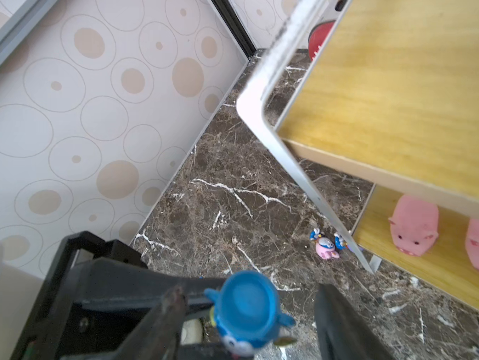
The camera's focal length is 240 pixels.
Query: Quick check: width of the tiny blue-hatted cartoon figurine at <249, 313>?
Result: 27 millimeters
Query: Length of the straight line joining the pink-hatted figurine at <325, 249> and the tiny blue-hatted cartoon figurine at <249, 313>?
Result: 304 millimeters
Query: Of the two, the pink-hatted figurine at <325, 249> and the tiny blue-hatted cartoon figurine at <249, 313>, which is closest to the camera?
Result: the tiny blue-hatted cartoon figurine
